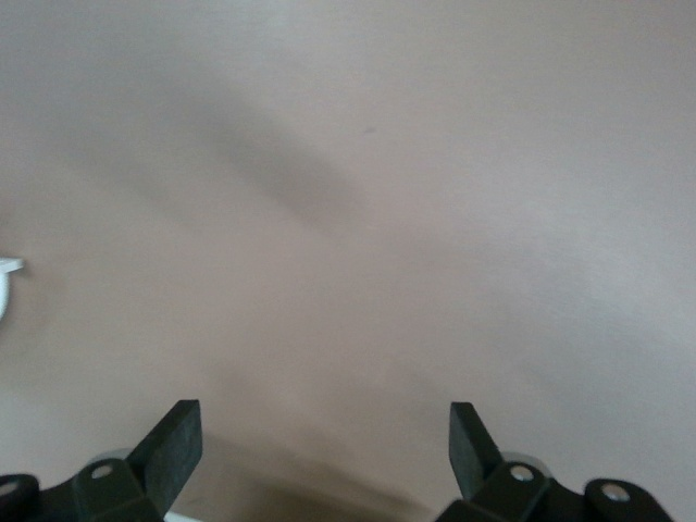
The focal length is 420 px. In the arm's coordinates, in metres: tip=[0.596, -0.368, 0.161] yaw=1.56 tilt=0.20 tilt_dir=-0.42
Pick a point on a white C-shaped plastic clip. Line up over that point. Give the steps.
White C-shaped plastic clip: pixel (8, 263)
Going straight down, the gripper lands at: (354, 289)
Error right in the picture ≈ -0.281 m
Error up in the picture ≈ 0.020 m
Picture right, in the arm's axes = (cos(yaw), sin(yaw)) = (cos(1.56), sin(1.56)) = (0.011, 1.000)
Picture up, in the arm's axes = (-sin(yaw), cos(yaw)) = (-1.000, 0.011)
Move = error right × picture right + error up × picture up = -0.281 × (0.011, 1.000) + 0.020 × (-1.000, 0.011) = (-0.023, -0.281) m
Goal = tip + move = (0.596, -0.368) + (-0.023, -0.281) = (0.573, -0.649) m
Distance to move = √((-0.023)² + (-0.281)²) = 0.282 m
Lined up before the move (within 0.02 m)? 0.282 ≥ 0.02, so no
